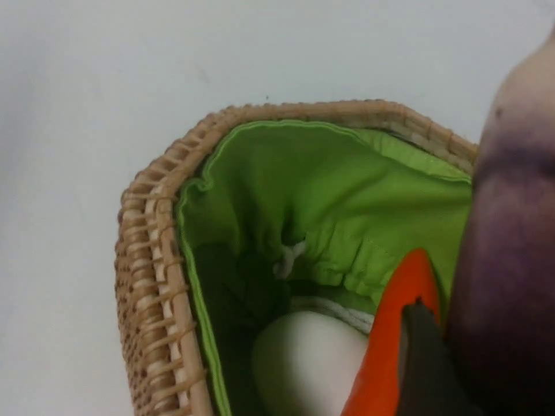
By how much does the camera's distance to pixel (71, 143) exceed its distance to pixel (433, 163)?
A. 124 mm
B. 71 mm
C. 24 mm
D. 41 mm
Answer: A
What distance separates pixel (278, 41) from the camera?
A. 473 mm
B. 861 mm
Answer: A
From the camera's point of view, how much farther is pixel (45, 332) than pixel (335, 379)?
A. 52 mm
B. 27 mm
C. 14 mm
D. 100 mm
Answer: A
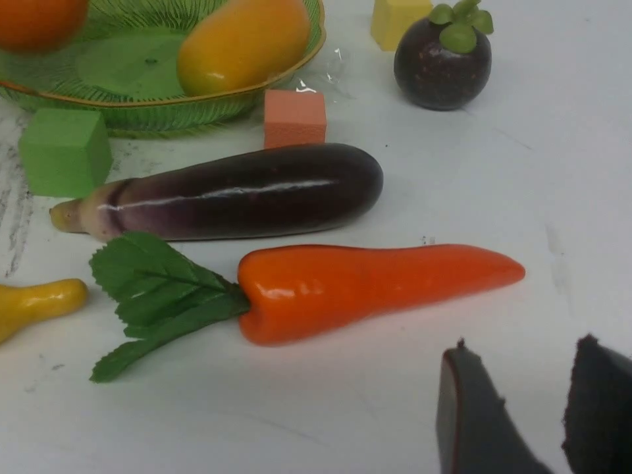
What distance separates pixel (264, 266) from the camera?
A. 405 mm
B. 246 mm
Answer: B
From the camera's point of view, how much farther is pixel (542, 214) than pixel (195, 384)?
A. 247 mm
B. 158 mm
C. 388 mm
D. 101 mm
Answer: D
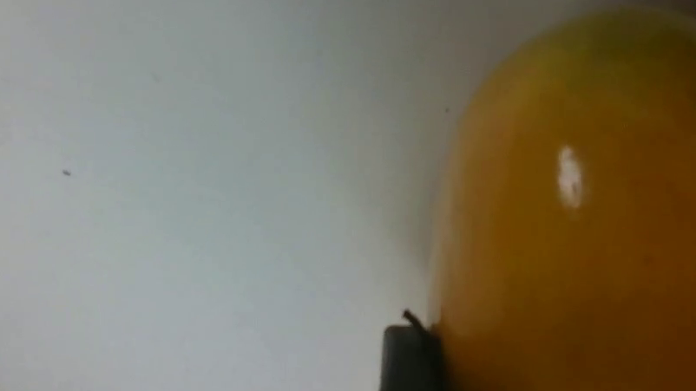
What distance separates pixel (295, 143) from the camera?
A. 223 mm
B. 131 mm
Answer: B
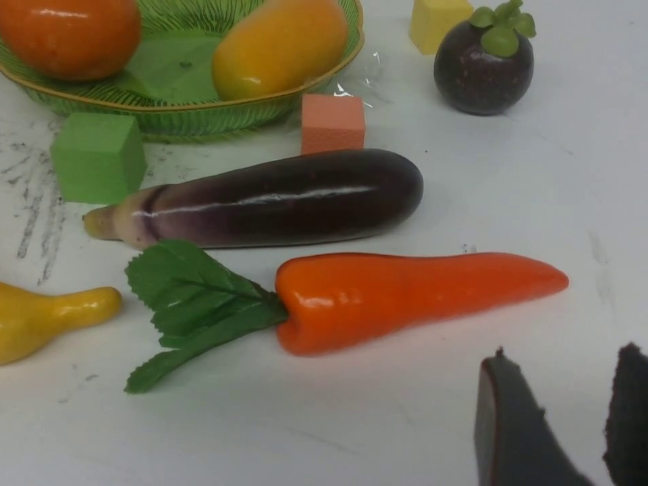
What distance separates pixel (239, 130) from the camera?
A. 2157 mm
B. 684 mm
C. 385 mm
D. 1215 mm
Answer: C
